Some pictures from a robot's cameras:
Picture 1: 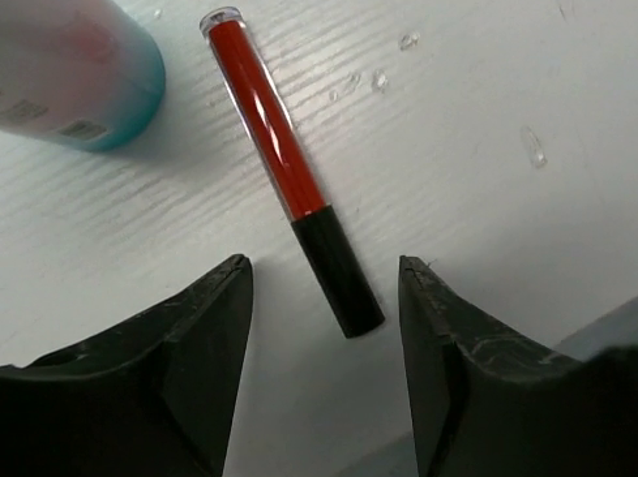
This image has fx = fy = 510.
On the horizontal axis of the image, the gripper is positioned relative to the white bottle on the right.
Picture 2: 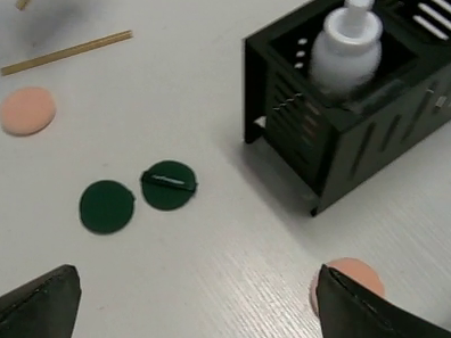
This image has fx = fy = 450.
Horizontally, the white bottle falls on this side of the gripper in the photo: right
